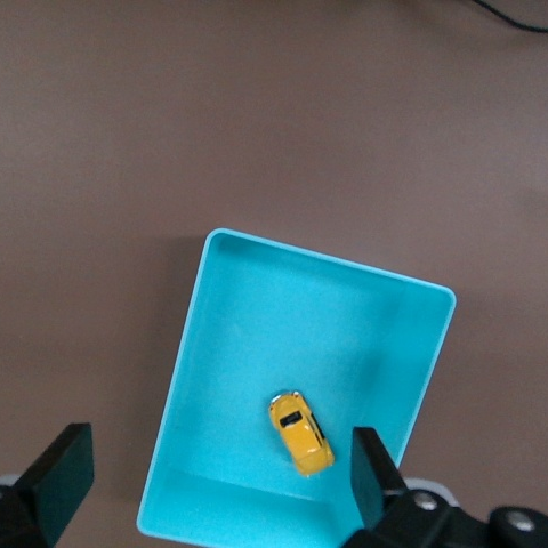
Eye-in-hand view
Width of the yellow beetle car greater than 8 cm? Write 1 for yes and 0 for no.
Answer:
0
I'd like the real length of the yellow beetle car, please.
Answer:
about 10.1 cm
Let me know the depth of the glossy turquoise plastic bin.
Answer:
about 51.4 cm
At what distance from the camera does the yellow beetle car appear?
Answer:
about 50.3 cm
